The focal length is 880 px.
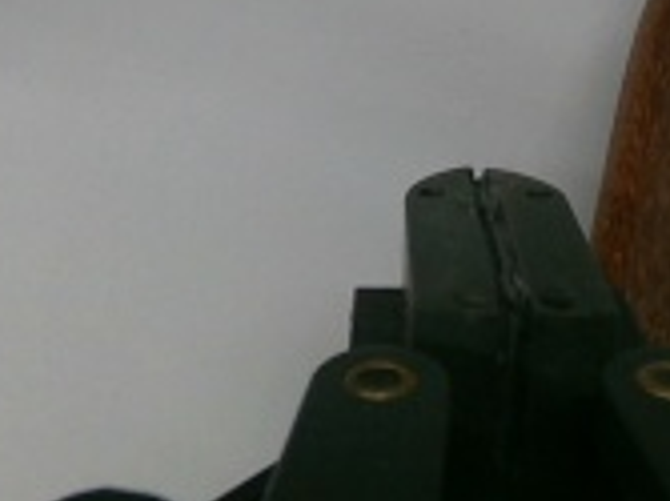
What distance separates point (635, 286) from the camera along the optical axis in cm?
11.3

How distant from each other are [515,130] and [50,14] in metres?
0.09

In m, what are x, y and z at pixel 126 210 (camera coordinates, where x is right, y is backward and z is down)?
(-0.036, -0.154, -0.007)

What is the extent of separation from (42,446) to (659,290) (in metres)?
0.10

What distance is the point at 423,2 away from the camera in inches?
5.92

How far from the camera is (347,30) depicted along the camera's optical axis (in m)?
0.15

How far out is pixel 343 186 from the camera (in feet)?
0.48

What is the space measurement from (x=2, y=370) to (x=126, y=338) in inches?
0.87

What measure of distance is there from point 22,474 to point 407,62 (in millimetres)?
93

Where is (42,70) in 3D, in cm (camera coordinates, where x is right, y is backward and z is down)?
(-5.4, -16.4, -3.4)

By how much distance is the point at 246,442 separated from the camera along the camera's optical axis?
0.460ft

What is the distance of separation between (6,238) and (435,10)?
85 mm

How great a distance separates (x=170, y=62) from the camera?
158mm

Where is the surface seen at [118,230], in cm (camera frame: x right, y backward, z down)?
(-3.7, -15.3, -0.4)

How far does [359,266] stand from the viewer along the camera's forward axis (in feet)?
0.47

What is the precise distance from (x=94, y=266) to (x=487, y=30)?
7.8 cm

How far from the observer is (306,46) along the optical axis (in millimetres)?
153

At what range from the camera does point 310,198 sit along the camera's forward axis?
0.15 meters
